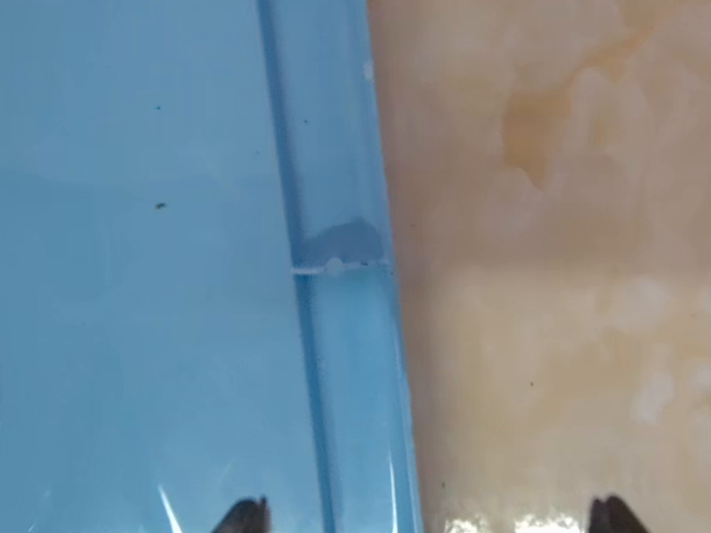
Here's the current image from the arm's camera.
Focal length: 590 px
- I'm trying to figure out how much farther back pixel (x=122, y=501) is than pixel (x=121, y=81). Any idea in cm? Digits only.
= 2.1
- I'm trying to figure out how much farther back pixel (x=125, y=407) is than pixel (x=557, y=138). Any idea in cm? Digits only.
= 2.2
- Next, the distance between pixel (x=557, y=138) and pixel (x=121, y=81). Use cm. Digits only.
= 9.7
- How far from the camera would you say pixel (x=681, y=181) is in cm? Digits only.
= 12.4
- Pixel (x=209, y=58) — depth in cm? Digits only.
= 12.8
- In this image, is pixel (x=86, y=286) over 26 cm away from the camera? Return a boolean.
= false
